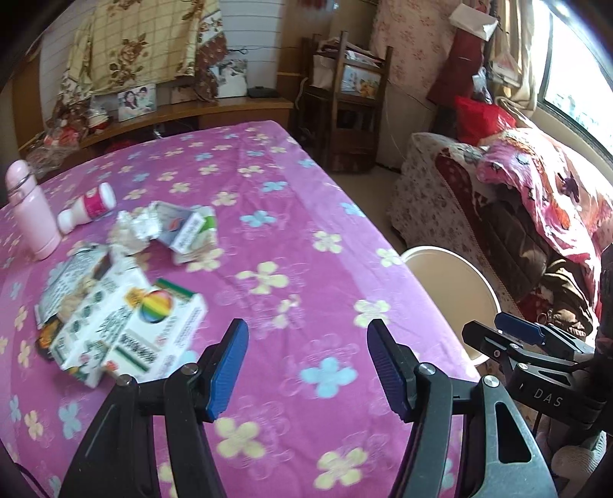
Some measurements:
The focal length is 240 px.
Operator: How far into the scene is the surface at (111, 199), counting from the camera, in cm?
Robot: Approx. 27.3 cm
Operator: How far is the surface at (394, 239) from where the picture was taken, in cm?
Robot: Approx. 101.2 cm
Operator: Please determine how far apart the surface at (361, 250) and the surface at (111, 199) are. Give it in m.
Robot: Approx. 0.394 m
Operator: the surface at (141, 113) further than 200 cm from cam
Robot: No
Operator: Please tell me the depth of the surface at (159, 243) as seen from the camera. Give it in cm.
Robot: Approx. 25.1 cm
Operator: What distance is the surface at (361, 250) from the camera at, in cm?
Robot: Approx. 28.7 cm
